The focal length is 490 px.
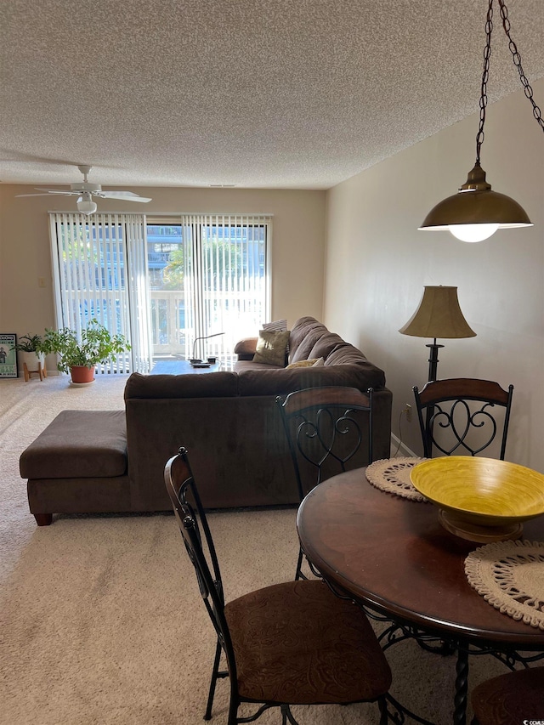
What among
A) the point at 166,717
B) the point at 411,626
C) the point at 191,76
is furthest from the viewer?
the point at 191,76

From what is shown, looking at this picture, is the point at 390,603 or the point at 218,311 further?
the point at 218,311

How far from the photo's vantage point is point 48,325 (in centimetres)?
657

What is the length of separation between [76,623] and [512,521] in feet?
5.89

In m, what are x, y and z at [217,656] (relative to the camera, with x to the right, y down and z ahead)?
(-0.18, 0.99, 1.66)

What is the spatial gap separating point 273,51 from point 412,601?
2141 mm

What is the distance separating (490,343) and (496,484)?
57.8 inches

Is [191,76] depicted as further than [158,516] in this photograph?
No

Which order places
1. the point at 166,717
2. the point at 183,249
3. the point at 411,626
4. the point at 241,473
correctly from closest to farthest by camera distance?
the point at 411,626
the point at 166,717
the point at 241,473
the point at 183,249

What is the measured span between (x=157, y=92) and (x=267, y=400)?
1.78m

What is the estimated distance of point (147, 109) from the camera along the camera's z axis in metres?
2.94

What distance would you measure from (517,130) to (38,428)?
14.2 feet

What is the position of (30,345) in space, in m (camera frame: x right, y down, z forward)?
(-3.05, -0.21, 6.23)

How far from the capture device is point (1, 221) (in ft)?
20.7

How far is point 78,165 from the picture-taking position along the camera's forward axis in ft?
15.5

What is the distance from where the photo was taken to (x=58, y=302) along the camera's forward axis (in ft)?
21.3

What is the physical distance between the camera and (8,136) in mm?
3572

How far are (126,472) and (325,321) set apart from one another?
4394 mm

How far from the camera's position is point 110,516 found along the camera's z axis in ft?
9.78

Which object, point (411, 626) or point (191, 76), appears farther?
point (191, 76)

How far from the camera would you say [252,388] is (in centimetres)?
289

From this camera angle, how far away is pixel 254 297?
680 centimetres

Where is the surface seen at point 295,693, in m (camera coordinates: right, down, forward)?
(0.06, 0.81, 1.22)
